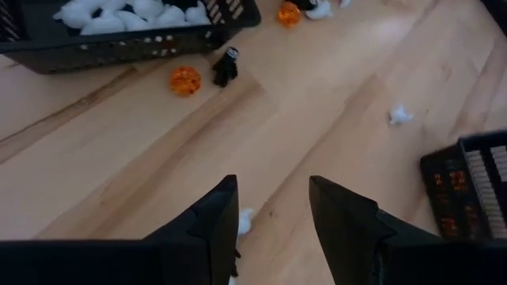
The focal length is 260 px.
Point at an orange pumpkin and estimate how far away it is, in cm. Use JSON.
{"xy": [185, 77], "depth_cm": 19.7}
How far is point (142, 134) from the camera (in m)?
0.182
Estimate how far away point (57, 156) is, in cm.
15.8
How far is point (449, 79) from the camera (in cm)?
37.2
